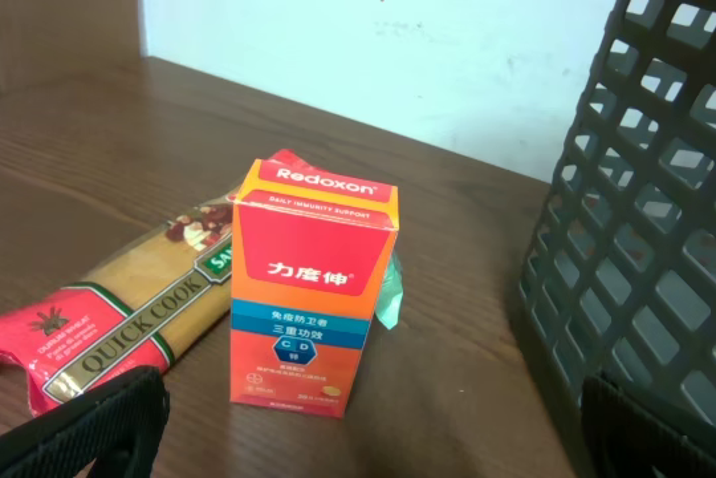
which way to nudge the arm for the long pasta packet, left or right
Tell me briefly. Pretty sure it's left.
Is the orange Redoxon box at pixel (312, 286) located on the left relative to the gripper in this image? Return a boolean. True
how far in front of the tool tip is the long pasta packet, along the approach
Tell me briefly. 13.0 cm ahead.
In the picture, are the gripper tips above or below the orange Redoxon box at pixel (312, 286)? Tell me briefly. In the picture, the gripper tips are below the orange Redoxon box at pixel (312, 286).
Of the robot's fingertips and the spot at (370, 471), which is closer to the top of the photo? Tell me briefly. The robot's fingertips are nearer the top of the photo than the spot at (370, 471).
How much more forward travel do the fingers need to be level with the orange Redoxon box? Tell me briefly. It's 9.6 cm.
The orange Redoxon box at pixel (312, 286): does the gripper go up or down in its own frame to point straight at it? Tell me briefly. Move the gripper down.
